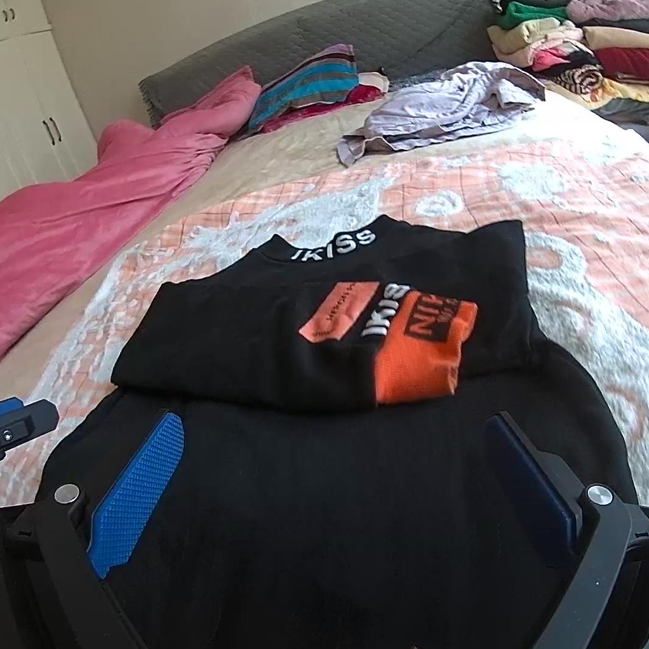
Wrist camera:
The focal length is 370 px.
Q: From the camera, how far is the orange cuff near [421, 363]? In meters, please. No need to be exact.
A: Looks like 0.23 meters.
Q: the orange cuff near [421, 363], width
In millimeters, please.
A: 53 millimeters
